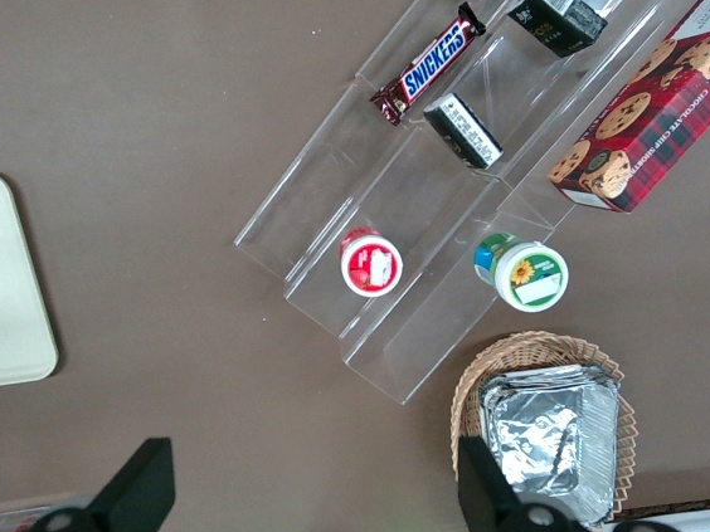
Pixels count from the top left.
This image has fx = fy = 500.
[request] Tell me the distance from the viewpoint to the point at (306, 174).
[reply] About 58.2 cm.
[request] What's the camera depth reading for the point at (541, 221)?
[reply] About 48.6 cm.
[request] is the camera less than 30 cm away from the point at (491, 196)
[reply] No.
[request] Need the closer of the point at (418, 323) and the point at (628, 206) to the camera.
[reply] The point at (628, 206).
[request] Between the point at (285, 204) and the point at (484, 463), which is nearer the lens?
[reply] The point at (484, 463).
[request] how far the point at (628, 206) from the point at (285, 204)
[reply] About 36.0 cm.
